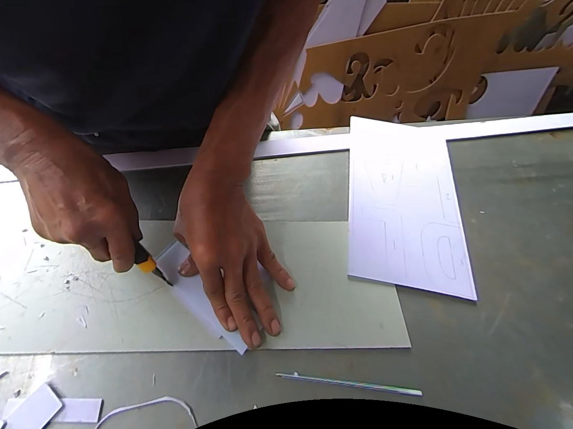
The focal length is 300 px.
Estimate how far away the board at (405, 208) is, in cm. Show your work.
Edge pixels: (412, 126), (412, 288)
Real span: about 21.4 cm
Span in pixels = 288 - 126 = 162 px
Distance = focal length * real span / span in pixels = 300 * 21.4 / 162 = 39.6 cm
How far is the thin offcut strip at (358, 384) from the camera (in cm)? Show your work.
Edge pixels: (275, 373), (422, 393)
Real span: about 14.2 cm
Span in pixels = sqrt((422 - 275)^2 + (393 - 373)^2) = 148 px
Distance = focal length * real span / span in pixels = 300 * 14.2 / 148 = 28.8 cm
